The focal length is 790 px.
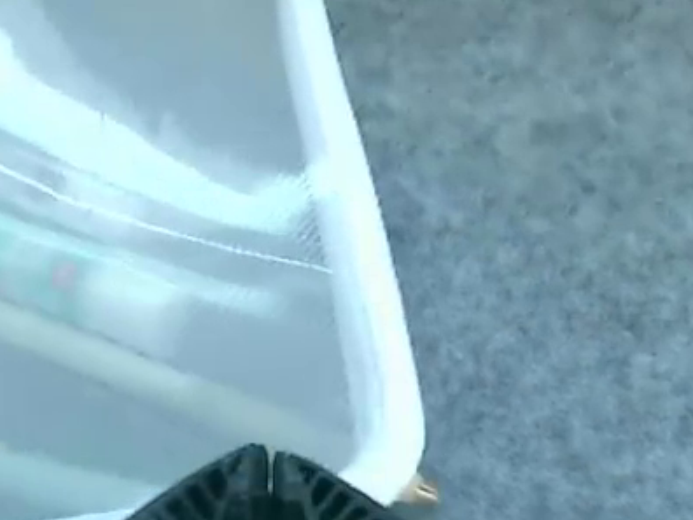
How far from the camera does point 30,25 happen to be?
0.258 metres

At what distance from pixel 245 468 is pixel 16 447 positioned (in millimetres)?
110

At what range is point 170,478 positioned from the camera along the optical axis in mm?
196

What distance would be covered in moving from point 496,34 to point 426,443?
0.130m

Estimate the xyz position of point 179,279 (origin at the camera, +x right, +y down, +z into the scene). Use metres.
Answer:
(-0.047, 0.005, 0.218)

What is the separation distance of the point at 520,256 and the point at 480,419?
4.7 centimetres

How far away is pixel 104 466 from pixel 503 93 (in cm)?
15.5

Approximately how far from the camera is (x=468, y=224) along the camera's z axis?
8.77 inches

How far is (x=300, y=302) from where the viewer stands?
214mm

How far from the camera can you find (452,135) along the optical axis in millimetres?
235

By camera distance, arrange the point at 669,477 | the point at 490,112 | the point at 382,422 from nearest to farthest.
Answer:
1. the point at 382,422
2. the point at 669,477
3. the point at 490,112

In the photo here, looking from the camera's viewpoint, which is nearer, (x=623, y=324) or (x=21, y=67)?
(x=623, y=324)

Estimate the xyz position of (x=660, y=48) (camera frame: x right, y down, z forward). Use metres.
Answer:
(0.094, -0.063, 0.245)

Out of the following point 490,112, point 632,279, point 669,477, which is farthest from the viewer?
point 490,112

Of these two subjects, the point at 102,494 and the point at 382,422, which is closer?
the point at 382,422

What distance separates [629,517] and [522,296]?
6.1 centimetres

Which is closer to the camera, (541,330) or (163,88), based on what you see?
(541,330)

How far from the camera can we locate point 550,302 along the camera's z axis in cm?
21.2

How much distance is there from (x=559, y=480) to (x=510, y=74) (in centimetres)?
12.1

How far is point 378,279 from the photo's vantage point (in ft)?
0.598

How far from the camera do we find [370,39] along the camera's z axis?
252 mm

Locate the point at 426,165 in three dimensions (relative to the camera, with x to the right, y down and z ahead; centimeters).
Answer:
(2.3, -2.7, 23.1)

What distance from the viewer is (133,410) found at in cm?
20.3
